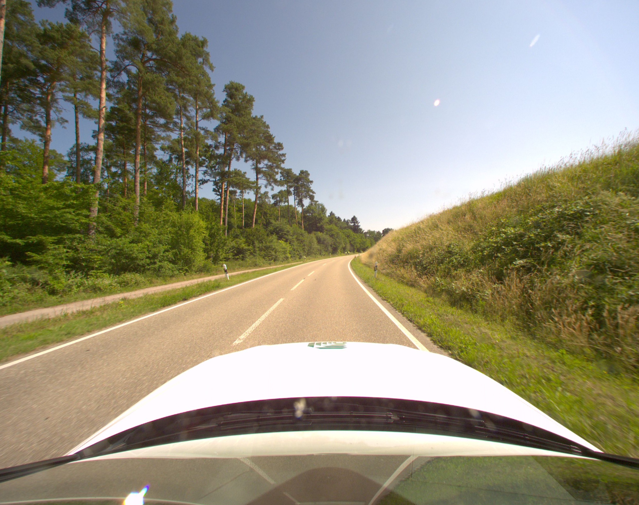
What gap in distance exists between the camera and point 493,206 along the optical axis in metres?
12.3

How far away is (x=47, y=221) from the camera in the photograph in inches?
488

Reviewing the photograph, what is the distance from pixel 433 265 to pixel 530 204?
4093mm

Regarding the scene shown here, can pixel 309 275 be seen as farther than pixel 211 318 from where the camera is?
Yes

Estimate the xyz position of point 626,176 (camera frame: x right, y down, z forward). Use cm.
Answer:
(813, -197, 643)

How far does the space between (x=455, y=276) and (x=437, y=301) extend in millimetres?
2406

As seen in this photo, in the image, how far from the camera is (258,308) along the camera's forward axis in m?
6.60

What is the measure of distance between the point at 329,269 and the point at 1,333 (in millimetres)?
17518

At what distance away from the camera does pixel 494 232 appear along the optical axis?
898 cm

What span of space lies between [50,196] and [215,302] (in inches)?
518

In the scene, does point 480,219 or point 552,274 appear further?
point 480,219

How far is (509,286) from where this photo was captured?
226 inches

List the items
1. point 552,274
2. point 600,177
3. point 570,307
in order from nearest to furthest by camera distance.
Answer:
1. point 570,307
2. point 552,274
3. point 600,177

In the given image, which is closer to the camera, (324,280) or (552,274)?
(552,274)

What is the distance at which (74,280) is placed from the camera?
44.5 ft

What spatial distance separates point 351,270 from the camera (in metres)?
19.6

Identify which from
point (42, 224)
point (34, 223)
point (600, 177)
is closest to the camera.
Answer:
point (600, 177)

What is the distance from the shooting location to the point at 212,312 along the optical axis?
6234 mm

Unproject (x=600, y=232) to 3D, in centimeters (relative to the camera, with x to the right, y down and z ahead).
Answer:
(606, -40, 524)

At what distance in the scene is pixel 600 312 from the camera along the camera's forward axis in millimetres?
3804

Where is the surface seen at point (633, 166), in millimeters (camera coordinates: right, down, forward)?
(8219, -2212, 6354)

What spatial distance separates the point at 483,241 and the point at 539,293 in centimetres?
341

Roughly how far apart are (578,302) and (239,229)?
74.5 metres
